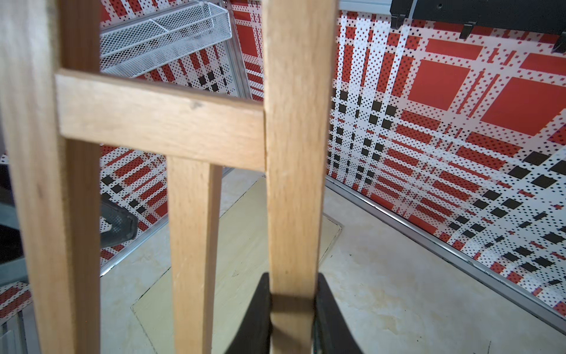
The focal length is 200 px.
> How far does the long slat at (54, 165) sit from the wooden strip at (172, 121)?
44 millimeters
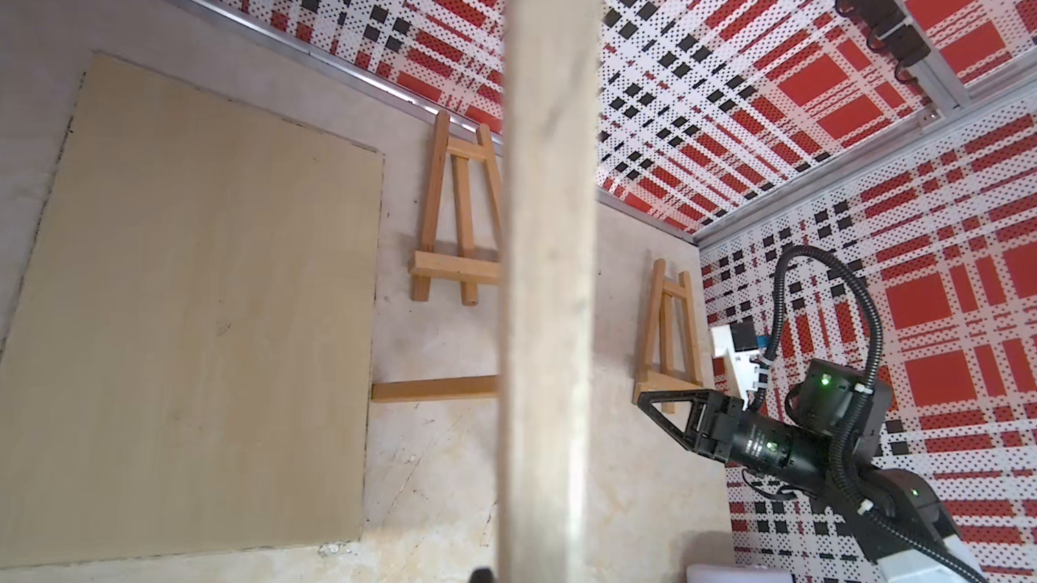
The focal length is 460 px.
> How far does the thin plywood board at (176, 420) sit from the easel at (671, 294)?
768 millimeters
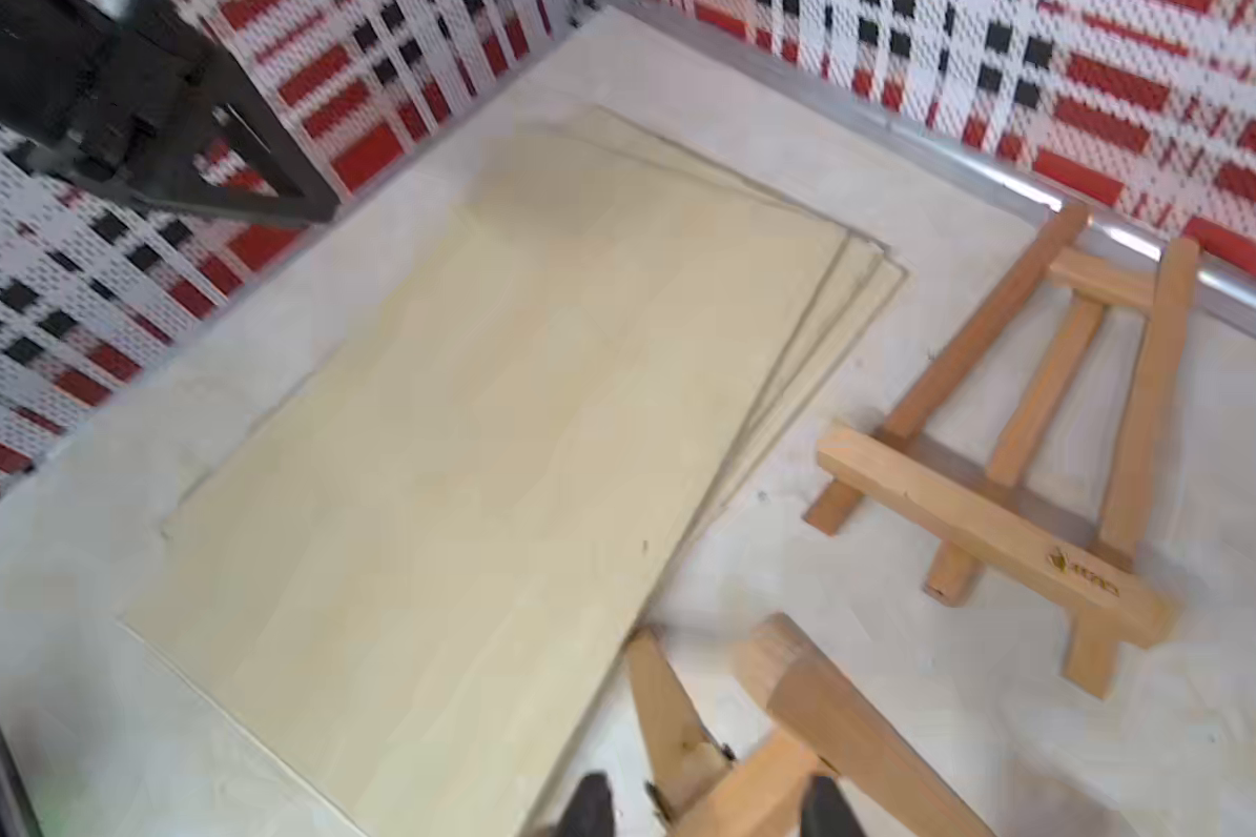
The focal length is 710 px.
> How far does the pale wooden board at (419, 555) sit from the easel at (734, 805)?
323 millimeters
